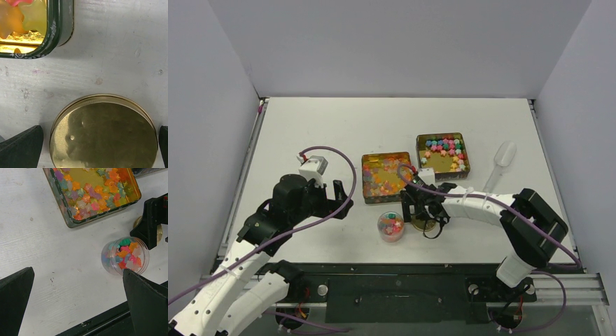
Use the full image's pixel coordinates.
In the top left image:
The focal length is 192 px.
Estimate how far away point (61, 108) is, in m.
0.14
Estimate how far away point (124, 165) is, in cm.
14.8
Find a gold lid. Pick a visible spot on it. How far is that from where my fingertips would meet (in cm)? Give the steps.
Where the fingertips would meet: pixel (100, 129), depth ~ 14.9 cm
Gold lid: pixel (104, 150), depth ~ 14.3 cm
Ahead = object depth - fingertip depth = 14.3 - 14.9 = -0.6 cm
Right of the fingertips ~ 0.3 cm
Down from the fingertips ~ 1.5 cm
Distance = sqrt(ahead**2 + right**2 + down**2) = sqrt((-0.6)**2 + 0.3**2 + 1.5**2) = 1.6 cm
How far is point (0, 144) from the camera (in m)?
0.10
